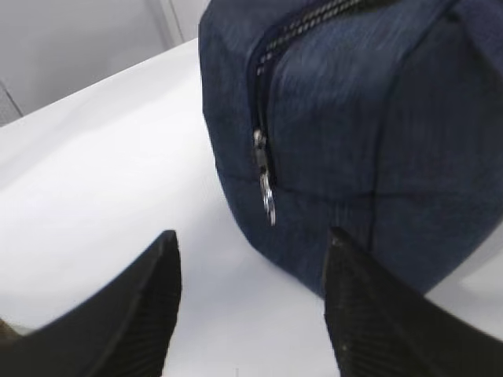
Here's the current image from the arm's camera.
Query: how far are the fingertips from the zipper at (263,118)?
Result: 79 millimetres
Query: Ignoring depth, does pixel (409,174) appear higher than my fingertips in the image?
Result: yes
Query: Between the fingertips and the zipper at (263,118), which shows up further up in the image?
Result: the zipper at (263,118)
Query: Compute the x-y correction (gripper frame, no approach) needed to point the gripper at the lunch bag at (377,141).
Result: 51 millimetres right, 22 millimetres up
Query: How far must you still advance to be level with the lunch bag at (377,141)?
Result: 42 millimetres
